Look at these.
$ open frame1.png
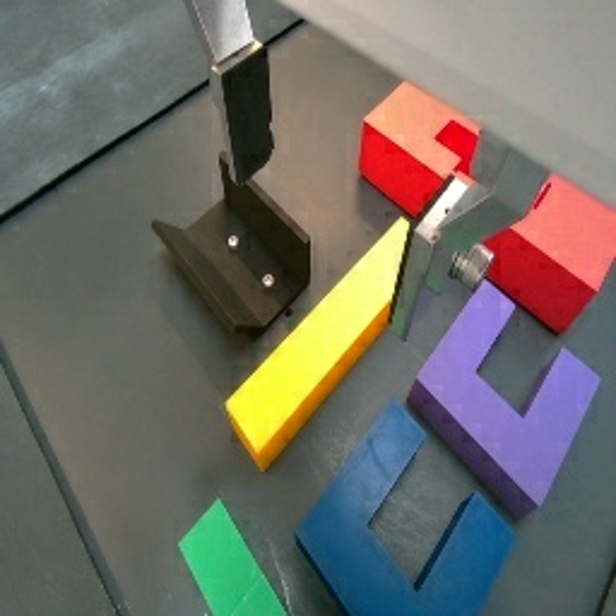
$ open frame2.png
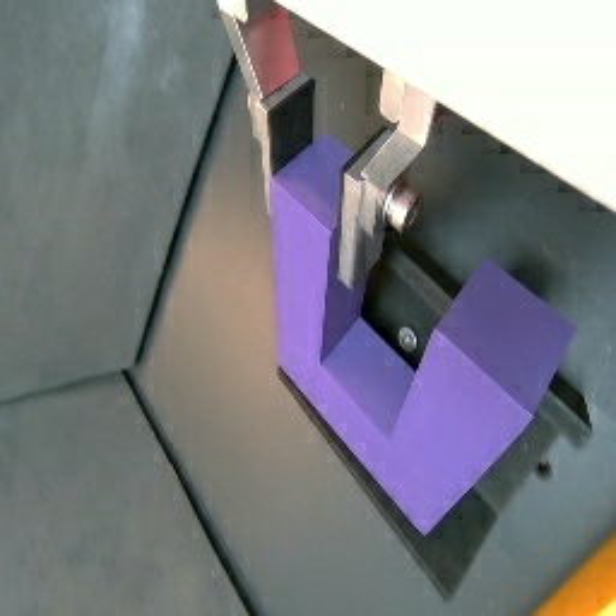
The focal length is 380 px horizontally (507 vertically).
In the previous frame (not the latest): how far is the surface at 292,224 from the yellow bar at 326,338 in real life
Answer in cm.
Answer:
approx. 8.2 cm
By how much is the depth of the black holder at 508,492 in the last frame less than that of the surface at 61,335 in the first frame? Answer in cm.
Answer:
15.2 cm
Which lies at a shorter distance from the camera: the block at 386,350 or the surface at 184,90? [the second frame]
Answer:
the block at 386,350
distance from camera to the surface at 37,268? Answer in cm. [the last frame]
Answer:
approx. 31.5 cm
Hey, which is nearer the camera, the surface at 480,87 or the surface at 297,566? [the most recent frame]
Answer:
the surface at 480,87
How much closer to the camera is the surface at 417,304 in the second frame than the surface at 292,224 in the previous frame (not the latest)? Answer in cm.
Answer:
11.8 cm
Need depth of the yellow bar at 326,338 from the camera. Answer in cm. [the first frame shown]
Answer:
approx. 28.6 cm
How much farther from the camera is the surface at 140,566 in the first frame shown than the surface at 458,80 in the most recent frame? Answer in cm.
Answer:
18.7 cm
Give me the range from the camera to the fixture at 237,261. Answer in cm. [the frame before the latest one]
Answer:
approx. 35.7 cm
